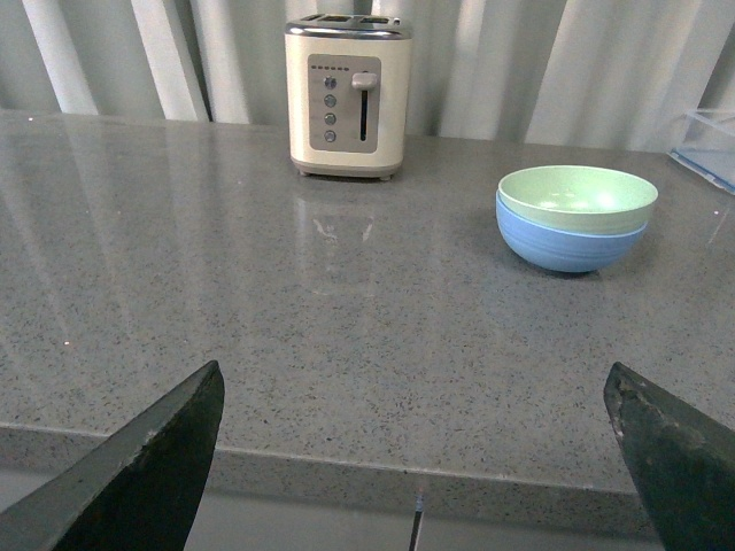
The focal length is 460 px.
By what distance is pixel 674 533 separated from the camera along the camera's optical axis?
0.266ft

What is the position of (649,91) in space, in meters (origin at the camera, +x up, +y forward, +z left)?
(0.313, 0.744, -0.462)

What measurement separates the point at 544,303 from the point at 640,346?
7.6cm

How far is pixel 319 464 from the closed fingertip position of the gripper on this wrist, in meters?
0.173

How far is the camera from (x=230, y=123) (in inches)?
32.71

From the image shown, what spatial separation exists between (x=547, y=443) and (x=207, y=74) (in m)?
0.793

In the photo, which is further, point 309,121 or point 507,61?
point 507,61

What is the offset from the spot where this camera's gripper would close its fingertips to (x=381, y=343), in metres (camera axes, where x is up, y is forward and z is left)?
(-0.023, 0.232, -0.002)

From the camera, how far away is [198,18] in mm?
742

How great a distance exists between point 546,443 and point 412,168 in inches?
19.26

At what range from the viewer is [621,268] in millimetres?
437

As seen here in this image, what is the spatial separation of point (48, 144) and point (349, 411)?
2.384 feet

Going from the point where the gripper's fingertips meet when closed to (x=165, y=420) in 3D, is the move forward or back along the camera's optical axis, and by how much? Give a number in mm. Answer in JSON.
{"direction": "back", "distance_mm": 24}

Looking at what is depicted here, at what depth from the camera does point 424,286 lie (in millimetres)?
399

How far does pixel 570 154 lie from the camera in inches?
30.16

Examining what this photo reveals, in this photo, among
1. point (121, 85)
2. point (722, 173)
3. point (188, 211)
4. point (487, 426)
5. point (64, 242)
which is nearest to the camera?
point (487, 426)

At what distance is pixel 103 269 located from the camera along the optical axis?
410mm

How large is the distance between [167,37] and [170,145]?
186 mm

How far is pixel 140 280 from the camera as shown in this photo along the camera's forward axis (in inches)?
15.55

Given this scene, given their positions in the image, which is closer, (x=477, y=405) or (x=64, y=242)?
(x=477, y=405)

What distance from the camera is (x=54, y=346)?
320 millimetres

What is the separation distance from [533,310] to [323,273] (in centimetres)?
18.2

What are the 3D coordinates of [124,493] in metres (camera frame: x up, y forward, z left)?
(-0.030, 0.066, 0.035)

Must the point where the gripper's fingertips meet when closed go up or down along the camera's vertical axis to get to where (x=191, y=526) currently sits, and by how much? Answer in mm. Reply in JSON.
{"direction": "down", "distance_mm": 25}

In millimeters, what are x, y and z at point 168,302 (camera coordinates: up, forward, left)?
(-16, 368, 160)

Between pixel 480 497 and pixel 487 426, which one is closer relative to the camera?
pixel 480 497

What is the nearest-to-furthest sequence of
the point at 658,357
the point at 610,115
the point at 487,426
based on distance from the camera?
the point at 487,426, the point at 658,357, the point at 610,115
